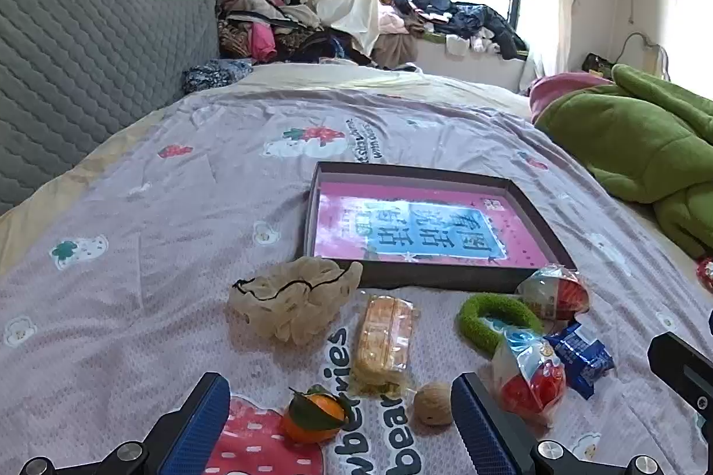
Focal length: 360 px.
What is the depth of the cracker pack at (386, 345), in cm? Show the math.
True size ~ 4.0 cm
Endpoints: (355, 343), (409, 347)
Size in the image = sqrt((409 - 355)**2 + (347 - 343)**2) = 54 px
Distance = focal length * true size / size in the image = 360 * 4.0 / 54 = 26.7 cm
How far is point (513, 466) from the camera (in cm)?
6.9
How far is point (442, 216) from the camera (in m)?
0.454
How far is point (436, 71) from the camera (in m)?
2.456
